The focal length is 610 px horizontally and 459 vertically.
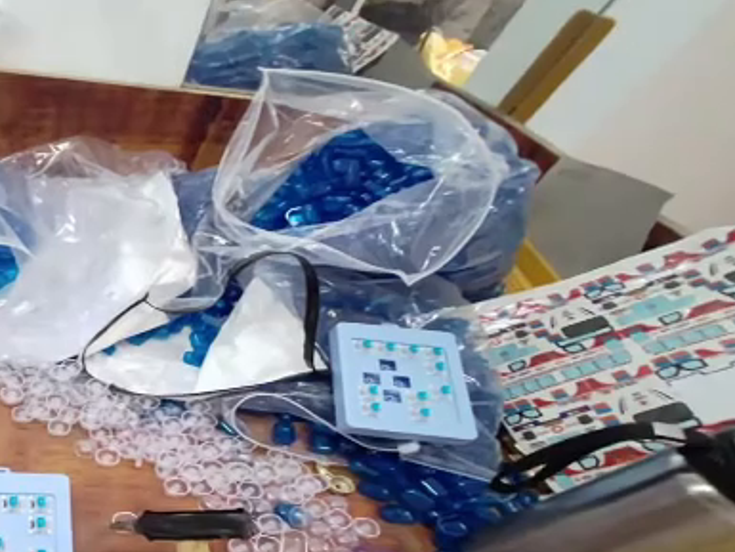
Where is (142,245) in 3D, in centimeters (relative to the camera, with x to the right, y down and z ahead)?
(-20.3, -5.1, 60.6)

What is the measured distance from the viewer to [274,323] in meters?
0.572

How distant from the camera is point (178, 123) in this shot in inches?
30.08

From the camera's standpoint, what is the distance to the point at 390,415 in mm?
524

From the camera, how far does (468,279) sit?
68.0cm

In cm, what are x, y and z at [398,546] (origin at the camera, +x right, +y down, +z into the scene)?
(3.4, 26.1, 47.4)

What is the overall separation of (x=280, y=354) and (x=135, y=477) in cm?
19.6

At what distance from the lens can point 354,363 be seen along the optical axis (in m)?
0.550

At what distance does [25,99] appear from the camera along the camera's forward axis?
2.235 ft

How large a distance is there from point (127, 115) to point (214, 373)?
0.435 meters

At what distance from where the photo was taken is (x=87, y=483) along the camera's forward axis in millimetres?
389

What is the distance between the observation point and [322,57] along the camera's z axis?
38.03 inches

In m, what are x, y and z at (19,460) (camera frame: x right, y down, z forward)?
(-0.229, 0.172, 0.377)

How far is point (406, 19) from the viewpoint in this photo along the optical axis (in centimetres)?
558.7
